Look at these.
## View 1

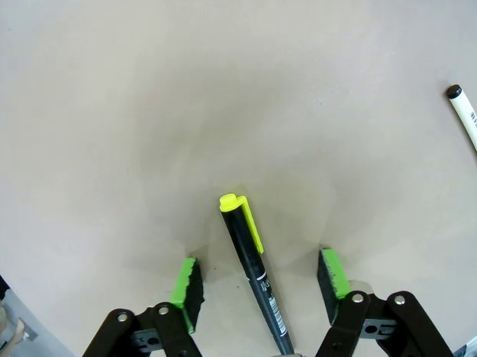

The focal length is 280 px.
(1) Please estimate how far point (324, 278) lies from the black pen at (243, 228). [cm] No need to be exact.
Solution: 5
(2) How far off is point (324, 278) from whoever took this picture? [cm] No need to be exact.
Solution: 13
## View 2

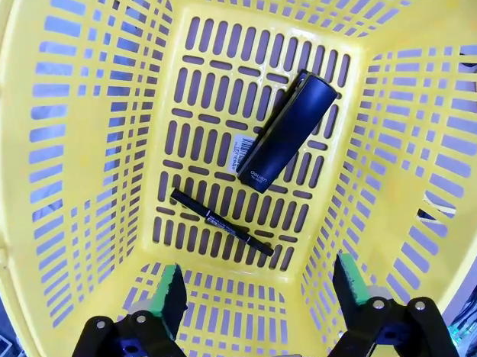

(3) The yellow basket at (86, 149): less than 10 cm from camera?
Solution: No
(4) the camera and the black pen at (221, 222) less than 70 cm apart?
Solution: Yes
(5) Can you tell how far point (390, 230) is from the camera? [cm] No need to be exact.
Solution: 17
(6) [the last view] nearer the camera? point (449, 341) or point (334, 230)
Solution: point (449, 341)
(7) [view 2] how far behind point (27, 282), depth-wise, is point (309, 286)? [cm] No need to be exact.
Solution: 15
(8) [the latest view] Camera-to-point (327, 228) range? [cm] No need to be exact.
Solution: 26
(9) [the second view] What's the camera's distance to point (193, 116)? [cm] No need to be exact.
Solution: 26
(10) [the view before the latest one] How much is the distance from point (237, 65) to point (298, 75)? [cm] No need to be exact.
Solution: 3
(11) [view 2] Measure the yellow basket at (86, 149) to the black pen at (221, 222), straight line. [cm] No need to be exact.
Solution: 16
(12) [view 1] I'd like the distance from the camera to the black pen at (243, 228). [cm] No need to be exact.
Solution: 13
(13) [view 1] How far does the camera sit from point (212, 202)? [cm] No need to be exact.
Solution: 14
